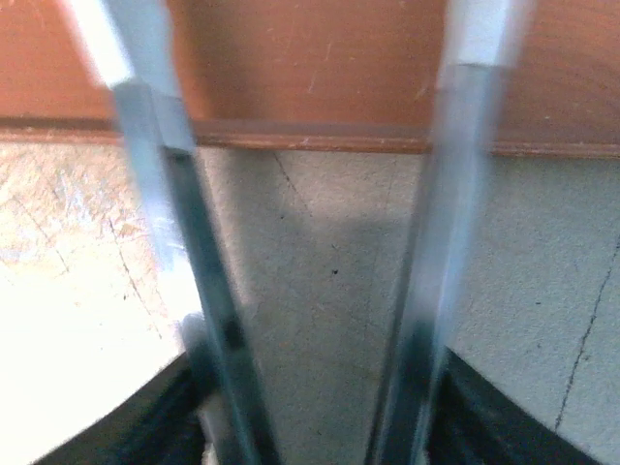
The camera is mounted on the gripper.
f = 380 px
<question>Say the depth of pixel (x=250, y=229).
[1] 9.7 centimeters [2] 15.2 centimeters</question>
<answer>1</answer>
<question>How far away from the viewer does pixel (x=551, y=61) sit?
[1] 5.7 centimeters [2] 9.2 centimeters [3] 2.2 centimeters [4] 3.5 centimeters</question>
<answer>2</answer>
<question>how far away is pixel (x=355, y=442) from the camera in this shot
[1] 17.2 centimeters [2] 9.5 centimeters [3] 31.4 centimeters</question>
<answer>2</answer>
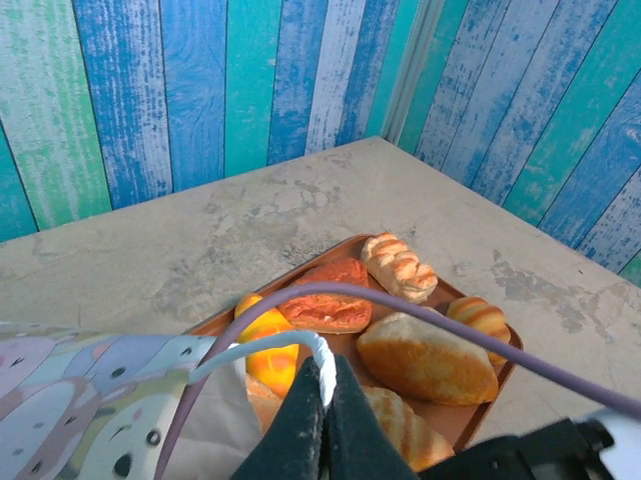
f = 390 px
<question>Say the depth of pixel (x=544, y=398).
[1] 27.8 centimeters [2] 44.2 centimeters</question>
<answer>2</answer>
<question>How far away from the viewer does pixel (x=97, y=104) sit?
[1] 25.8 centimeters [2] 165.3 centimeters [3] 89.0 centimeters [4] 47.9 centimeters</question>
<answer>4</answer>
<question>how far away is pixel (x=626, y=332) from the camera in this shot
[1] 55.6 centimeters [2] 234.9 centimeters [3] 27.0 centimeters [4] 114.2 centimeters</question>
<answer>1</answer>
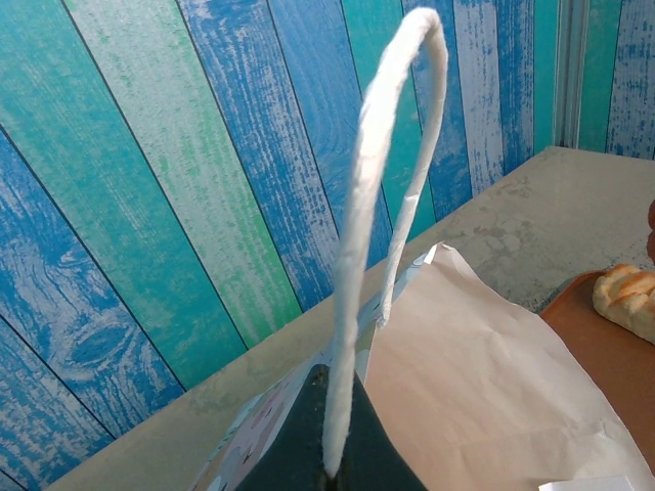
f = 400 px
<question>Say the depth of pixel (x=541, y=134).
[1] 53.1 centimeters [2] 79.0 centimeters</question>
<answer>2</answer>
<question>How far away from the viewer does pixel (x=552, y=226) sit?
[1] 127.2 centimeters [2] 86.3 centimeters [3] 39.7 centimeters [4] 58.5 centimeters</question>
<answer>4</answer>
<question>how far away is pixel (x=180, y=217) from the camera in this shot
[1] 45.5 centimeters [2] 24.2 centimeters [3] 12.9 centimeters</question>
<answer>1</answer>
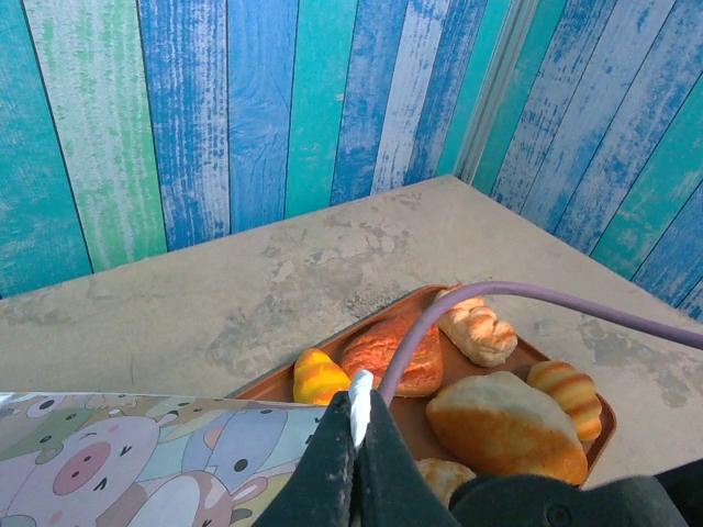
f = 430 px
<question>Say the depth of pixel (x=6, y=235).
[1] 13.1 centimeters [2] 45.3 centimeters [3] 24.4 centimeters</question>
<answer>2</answer>
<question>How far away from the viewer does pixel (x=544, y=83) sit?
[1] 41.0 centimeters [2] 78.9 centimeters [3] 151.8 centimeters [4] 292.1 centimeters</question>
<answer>2</answer>
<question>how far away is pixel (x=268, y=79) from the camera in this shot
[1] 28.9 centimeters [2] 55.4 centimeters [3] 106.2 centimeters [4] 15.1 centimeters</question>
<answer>2</answer>
